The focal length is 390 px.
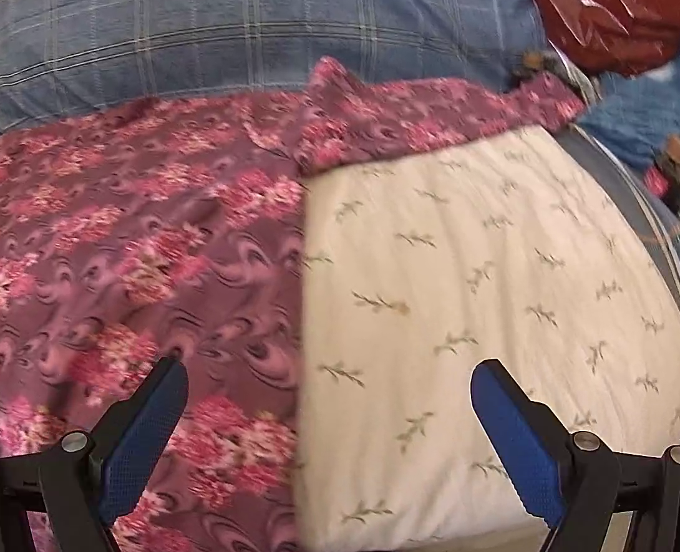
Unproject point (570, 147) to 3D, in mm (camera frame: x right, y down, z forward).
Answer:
(266, -142, 369)

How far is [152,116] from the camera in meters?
0.385

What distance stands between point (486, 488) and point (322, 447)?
0.089 m

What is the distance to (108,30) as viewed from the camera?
0.395m

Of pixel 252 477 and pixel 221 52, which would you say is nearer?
pixel 252 477

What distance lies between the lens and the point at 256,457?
0.167 m

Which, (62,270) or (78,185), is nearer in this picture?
(62,270)

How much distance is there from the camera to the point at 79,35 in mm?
386

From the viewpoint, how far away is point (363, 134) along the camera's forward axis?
326mm

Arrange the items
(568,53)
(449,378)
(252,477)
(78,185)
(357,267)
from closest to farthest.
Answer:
(252,477) → (449,378) → (357,267) → (78,185) → (568,53)

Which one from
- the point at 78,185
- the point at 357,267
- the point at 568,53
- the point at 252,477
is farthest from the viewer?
the point at 568,53

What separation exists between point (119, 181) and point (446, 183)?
28.0cm

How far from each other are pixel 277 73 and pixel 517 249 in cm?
40.6

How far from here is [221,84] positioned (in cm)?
47.6

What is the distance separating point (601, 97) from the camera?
0.413 meters

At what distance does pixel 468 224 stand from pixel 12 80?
2.232ft

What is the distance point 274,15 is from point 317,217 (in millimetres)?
358

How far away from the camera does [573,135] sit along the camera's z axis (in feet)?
1.280

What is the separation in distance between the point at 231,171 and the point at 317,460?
0.217 m

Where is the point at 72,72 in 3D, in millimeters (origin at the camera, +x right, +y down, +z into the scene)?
(-398, -298, 414)

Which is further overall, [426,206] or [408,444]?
[426,206]

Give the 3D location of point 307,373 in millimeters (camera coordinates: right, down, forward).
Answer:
(-17, 53, 203)

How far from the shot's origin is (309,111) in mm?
333
